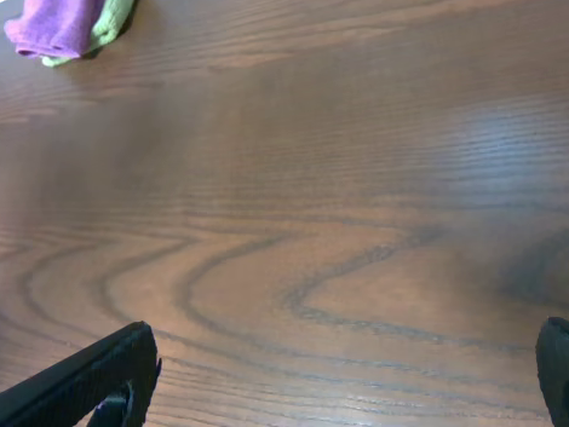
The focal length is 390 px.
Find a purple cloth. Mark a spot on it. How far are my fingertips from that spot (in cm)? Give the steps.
Where the fingertips would meet: at (338, 351), depth ~ 9.5 cm
Purple cloth: at (47, 33), depth ~ 49.3 cm
Ahead = object depth - fingertip depth = 49.3 - 9.5 = 39.8 cm
Right of the fingertips ~ -36.9 cm
Down from the fingertips ~ -25.6 cm
Straight-line distance = sqrt(ahead**2 + right**2 + down**2) = sqrt(39.8**2 + (-36.9)**2 + (-25.6)**2) = 60.0 cm
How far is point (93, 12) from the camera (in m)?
0.503
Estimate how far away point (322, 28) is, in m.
0.356
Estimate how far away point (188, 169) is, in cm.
35.0
